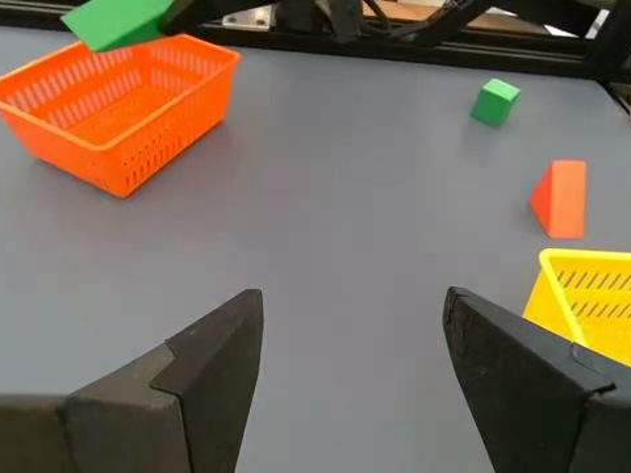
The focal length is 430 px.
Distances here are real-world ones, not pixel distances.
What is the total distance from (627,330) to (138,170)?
0.341 meters

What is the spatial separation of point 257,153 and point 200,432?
305 millimetres

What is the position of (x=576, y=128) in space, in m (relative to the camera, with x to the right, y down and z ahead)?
(0.265, -0.110, 0.432)

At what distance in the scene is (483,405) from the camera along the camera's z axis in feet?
0.282

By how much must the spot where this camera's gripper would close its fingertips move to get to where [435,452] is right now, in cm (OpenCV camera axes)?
(5.1, 9.0, 10.5)

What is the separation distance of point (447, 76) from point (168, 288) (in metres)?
0.378

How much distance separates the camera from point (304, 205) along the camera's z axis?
0.319 metres

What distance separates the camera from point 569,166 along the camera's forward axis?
319 mm

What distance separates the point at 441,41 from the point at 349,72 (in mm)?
118

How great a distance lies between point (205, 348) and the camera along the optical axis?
7.3cm

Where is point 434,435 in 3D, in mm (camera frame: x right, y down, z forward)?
(62, 104, 219)

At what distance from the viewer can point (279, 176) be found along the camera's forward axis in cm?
33.6

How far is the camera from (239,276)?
27.2 cm

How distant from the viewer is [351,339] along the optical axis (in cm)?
25.1

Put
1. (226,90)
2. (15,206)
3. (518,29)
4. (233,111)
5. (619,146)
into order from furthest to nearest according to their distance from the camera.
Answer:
(518,29) → (619,146) → (233,111) → (226,90) → (15,206)

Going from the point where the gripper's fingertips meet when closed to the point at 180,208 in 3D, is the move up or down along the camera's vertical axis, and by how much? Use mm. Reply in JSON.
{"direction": "up", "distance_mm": 40}

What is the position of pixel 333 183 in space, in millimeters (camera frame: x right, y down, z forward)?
(14, -42, 338)

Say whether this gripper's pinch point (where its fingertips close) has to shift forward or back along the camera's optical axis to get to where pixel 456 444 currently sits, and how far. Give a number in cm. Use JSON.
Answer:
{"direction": "forward", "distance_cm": 10.8}

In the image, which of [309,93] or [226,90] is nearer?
[226,90]

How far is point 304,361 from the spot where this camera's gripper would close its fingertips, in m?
0.140

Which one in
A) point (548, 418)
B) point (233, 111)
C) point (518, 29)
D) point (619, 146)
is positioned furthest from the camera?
point (518, 29)

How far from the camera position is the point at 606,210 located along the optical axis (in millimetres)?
351

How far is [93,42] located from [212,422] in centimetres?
23.8

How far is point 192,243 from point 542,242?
25.6 centimetres

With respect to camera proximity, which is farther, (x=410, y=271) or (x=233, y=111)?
(x=233, y=111)

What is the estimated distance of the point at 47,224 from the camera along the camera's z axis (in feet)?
0.928

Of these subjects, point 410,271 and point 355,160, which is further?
point 355,160
